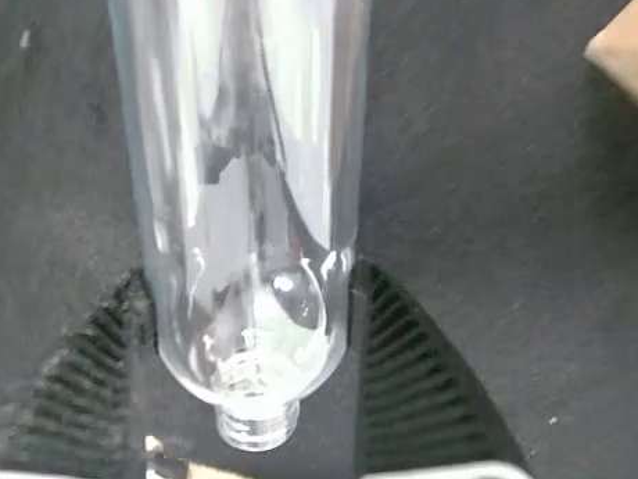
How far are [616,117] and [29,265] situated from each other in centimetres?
14.9

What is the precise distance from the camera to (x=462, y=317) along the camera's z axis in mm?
172

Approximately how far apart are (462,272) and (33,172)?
11.1 cm

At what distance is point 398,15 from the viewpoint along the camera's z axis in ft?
0.435

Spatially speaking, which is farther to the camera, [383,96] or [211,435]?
[211,435]

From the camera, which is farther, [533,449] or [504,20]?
[533,449]

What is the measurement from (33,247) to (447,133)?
0.109 meters

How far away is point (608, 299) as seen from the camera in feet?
0.553

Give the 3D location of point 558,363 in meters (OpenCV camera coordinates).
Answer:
(0.065, 0.034, 0.180)

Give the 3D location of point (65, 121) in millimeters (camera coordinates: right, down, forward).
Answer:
(-60, -28, 145)

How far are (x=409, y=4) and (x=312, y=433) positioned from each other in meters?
0.127

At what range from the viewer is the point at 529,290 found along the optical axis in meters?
0.168

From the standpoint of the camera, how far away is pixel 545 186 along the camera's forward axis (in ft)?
0.500

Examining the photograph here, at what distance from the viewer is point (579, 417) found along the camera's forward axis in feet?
0.623

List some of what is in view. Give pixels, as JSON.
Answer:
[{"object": "clear bottle", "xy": [237, 158]}]

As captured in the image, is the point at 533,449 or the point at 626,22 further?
the point at 533,449

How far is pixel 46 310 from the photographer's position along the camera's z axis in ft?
0.568

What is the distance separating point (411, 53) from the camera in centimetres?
13.7
